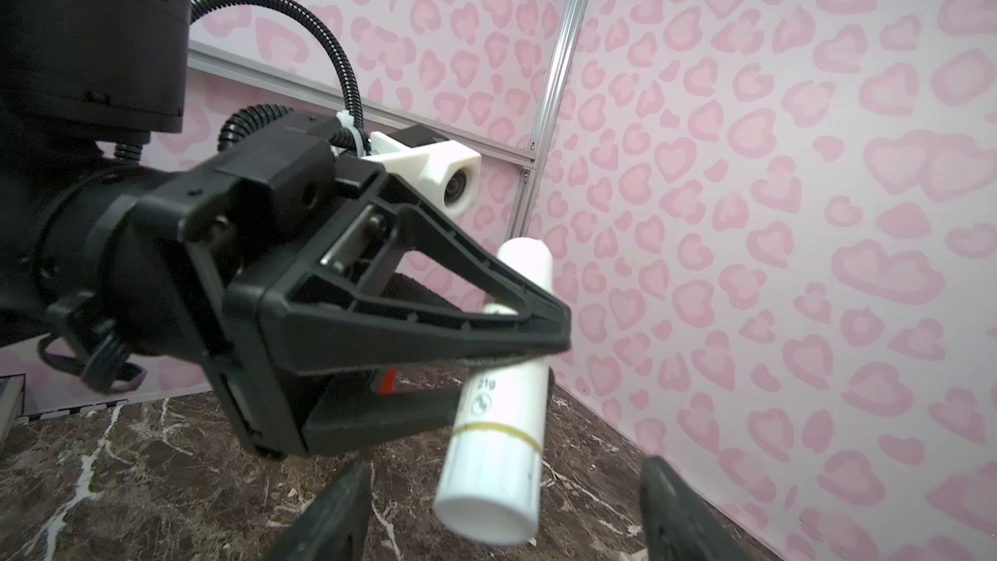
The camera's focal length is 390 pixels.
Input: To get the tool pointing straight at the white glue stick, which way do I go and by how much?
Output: left: 0.2 centimeters and down: 0.5 centimeters
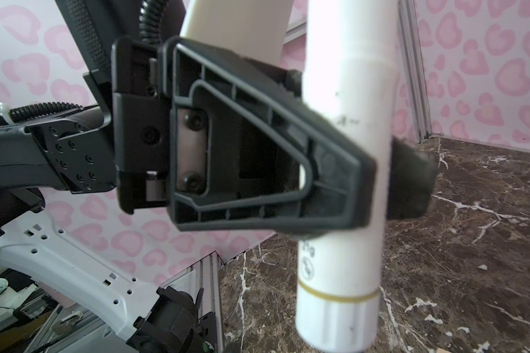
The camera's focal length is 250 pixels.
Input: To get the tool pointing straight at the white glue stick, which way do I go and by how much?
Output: right: 1.5 centimeters and up: 8.5 centimeters
